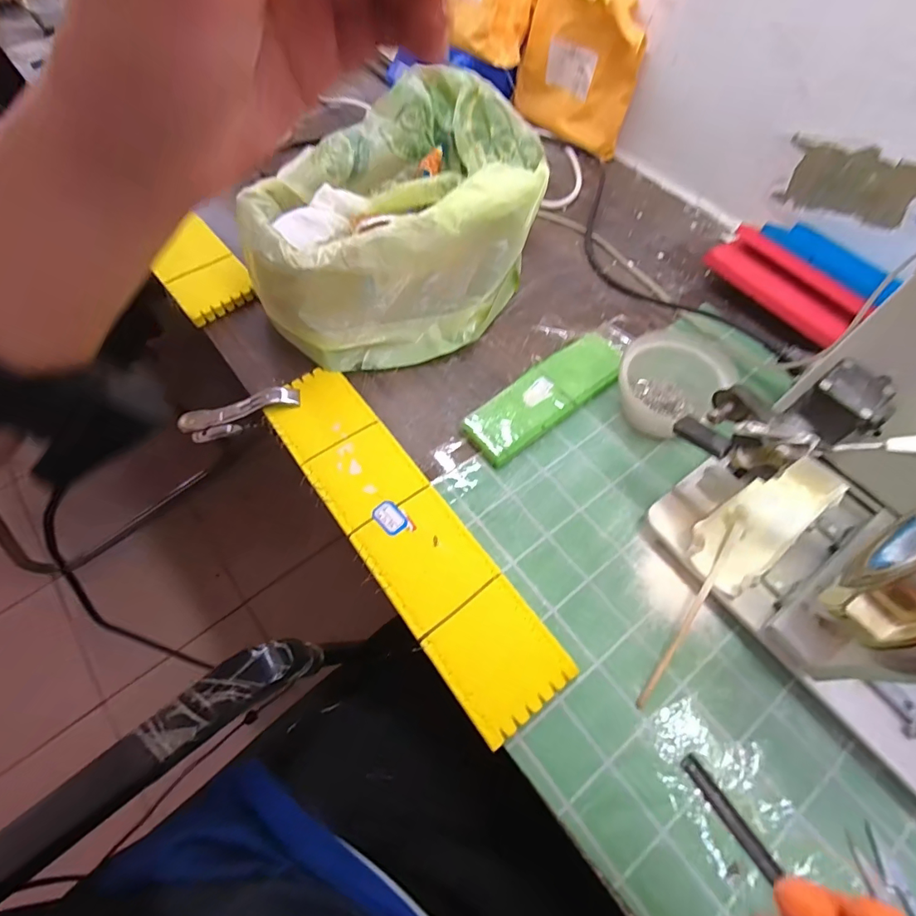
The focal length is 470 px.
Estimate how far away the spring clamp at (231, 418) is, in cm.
45.0
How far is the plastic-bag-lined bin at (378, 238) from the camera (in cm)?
47.1
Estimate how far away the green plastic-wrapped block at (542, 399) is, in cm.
45.2
